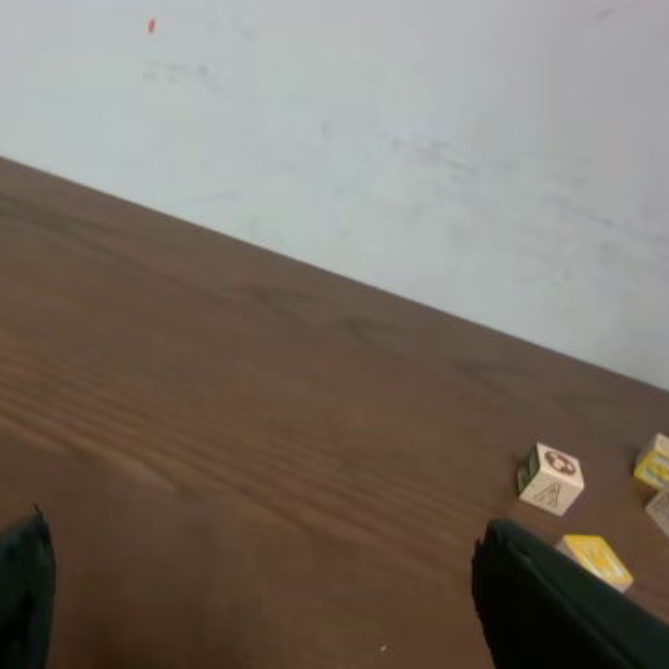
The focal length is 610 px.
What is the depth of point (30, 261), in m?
0.460
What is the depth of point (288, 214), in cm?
58.7
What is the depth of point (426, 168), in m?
0.548
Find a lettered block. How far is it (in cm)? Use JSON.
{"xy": [549, 474], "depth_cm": 38.5}
